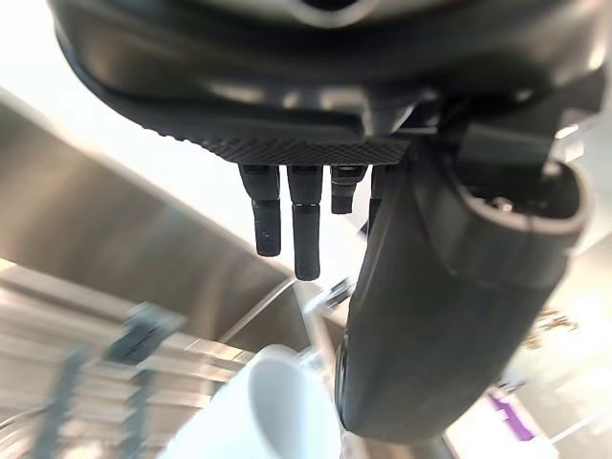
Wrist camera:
The spot at [518, 173] has a depth from the camera of 1.9 in.
Measured from the camera, the spot at [280, 163] is 3.2 in away.
The spot at [388, 422] is at a depth of 2.9 in.
In the depth comparison of the spot at [53, 436] and the spot at [352, 362], the closer one is the spot at [352, 362].
The spot at [17, 244] sits 10.7 in from the camera.
